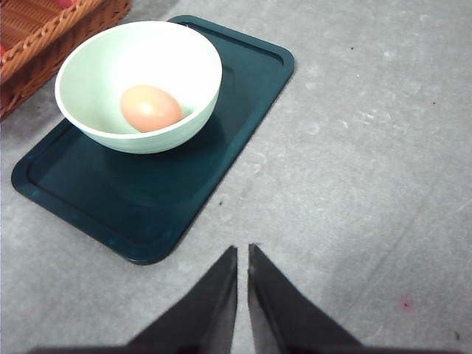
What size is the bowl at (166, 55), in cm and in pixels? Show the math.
Real size: about 12.3 cm
Edge pixels: (55, 87), (219, 87)
Size in the image = 219 - 55 = 164 px
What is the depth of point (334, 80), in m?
0.354
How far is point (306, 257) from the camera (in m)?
0.258
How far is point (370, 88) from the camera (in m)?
0.347
